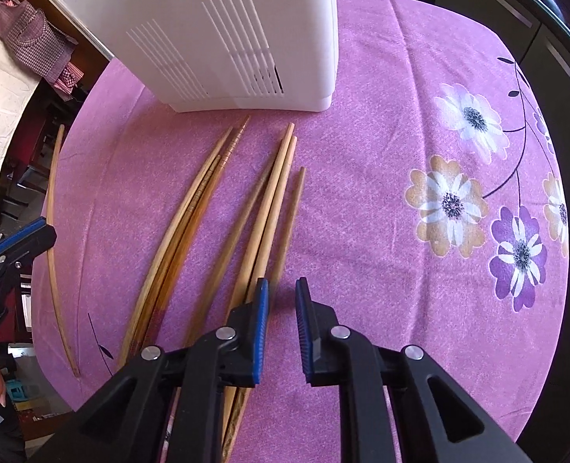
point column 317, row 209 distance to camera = 138 millimetres
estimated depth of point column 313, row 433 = 111 millimetres
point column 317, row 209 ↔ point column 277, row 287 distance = 50 millimetres
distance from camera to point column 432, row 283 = 118 millimetres
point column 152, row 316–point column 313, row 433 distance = 132 millimetres
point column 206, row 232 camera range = 148 millimetres
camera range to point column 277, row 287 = 133 millimetres
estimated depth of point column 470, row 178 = 123 millimetres
